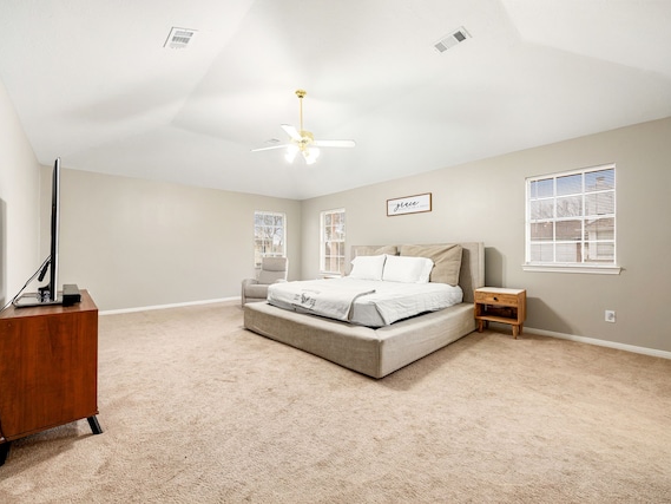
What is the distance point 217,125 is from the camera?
4370 millimetres

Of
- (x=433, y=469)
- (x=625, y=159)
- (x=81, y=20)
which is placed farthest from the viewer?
(x=625, y=159)

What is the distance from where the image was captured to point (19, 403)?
1.60 m

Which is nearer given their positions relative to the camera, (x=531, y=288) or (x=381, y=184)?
(x=531, y=288)

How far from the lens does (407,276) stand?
4.46m

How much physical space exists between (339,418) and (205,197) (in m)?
5.41

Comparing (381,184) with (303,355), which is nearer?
(303,355)

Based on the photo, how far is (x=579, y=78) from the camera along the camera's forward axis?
9.63ft

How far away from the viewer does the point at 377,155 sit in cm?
507

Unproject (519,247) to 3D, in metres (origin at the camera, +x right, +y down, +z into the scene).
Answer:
(2.48, -0.06, 4.13)

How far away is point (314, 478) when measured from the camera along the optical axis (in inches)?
58.4

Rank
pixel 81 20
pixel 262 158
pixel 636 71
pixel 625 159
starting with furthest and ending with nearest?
1. pixel 262 158
2. pixel 625 159
3. pixel 636 71
4. pixel 81 20

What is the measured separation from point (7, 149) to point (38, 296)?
1488 millimetres

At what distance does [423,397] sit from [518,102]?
3242mm

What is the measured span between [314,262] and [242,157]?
2.95 metres

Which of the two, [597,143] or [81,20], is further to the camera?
[597,143]

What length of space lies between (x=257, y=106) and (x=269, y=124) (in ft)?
1.62

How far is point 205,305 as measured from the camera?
602 centimetres

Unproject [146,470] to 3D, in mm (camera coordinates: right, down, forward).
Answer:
(-949, 1095, 1532)

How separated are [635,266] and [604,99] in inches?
70.0

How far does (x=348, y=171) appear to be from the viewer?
5817 millimetres

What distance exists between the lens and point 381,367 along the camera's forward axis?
8.42 feet

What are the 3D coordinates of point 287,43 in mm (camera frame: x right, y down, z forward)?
(-427, -1834, 2682)
